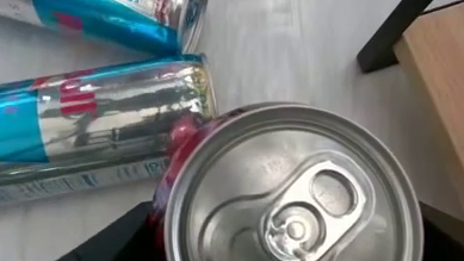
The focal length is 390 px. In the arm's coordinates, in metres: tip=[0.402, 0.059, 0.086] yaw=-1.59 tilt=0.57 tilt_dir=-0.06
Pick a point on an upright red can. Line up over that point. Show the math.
Upright red can: pixel (290, 227)
Going straight down, the gripper lands at: (276, 226)
Offset right in the image ≈ -0.002 m
Offset up in the image ≈ -0.002 m
Image right, in the arm's axes = (cos(yaw), sin(yaw)) = (cos(-1.59), sin(-1.59)) = (-0.019, -1.000)
Image up, in the arm's axes = (-sin(yaw), cos(yaw)) = (1.000, -0.019)
Move = offset right × image right + offset up × image up = -0.002 × (-0.019, -1.000) + (-0.002) × (1.000, -0.019) = (-0.002, 0.002) m
Target = tip + move = (0.402, 0.059) + (-0.002, 0.002) = (0.400, 0.061) m
Length of the move = √((-0.002)² + 0.002²) = 0.003 m
Lined up before the move (within 0.02 m)? 0.003 < 0.02, so yes
